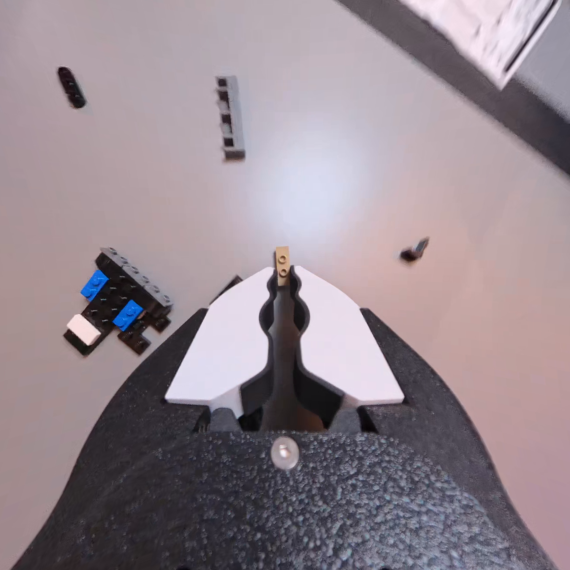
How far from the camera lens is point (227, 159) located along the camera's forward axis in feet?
0.499

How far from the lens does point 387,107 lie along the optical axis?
168mm

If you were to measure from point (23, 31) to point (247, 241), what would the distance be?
0.182m

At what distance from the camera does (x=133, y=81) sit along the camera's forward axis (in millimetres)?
149

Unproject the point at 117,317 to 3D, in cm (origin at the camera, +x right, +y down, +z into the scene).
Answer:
(-8.9, 1.7, 12.7)

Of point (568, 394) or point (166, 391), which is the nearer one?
point (166, 391)

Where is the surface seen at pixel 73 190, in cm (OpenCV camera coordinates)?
(-12.3, -5.5, 14.0)

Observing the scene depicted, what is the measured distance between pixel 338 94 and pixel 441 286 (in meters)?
0.150

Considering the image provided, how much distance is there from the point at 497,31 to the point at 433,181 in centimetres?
13.5

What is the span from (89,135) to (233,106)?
0.088m

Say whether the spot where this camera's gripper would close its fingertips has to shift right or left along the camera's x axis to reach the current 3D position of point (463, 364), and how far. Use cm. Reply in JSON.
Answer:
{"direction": "right", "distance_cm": 12.1}

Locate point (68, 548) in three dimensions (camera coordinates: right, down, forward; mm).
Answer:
(-35, 42, 38)

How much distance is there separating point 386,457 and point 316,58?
224 millimetres

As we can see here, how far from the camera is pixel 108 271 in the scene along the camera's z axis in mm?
128

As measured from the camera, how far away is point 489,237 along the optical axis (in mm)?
171

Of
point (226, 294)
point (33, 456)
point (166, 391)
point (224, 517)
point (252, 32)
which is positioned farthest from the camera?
point (252, 32)

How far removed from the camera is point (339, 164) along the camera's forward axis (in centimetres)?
16.1

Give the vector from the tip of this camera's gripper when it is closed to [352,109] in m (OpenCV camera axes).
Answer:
(0.047, -0.113, 0.021)

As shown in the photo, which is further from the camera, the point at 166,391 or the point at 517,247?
the point at 517,247

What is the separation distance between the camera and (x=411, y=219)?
0.164 m

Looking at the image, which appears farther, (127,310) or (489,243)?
(489,243)

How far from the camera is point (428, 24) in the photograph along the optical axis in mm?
177

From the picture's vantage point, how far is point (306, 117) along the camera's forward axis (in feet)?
0.527

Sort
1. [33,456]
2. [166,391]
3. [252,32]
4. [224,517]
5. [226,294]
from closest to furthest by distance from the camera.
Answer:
1. [224,517]
2. [166,391]
3. [226,294]
4. [33,456]
5. [252,32]

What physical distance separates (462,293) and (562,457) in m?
0.133

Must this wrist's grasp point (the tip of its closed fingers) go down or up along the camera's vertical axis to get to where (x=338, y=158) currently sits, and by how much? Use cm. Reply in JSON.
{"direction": "up", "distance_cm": 7.7}

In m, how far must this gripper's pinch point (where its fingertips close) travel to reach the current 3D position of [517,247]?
0.172
